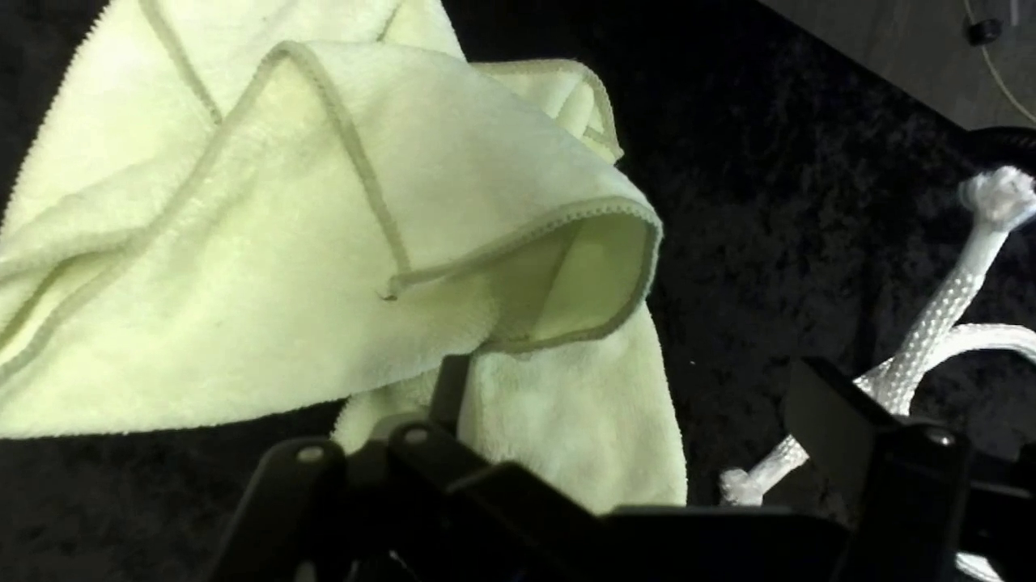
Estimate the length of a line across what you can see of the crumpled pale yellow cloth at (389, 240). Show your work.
Actual size ≈ 20.1 cm
Endpoints: (12, 192), (655, 274)
Size in pixels = √((655 − 12)² + (274 − 192)²) = 648 px
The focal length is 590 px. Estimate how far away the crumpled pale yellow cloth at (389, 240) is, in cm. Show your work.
Depth = focal length × actual size / size in pixels = 590 × 20.1 / 648 = 18.3 cm
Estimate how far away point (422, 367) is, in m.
0.205
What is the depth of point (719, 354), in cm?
27.5
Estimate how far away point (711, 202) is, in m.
0.282
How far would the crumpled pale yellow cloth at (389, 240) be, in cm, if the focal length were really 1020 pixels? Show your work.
Depth = focal length × actual size / size in pixels = 1020 × 20.1 / 648 = 31.6 cm
